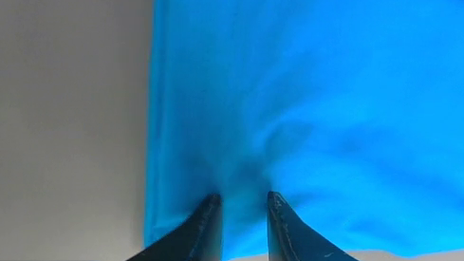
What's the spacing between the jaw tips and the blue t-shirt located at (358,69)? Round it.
The Euclidean distance from the gripper fingertips to the blue t-shirt located at (358,69) is 7 cm.

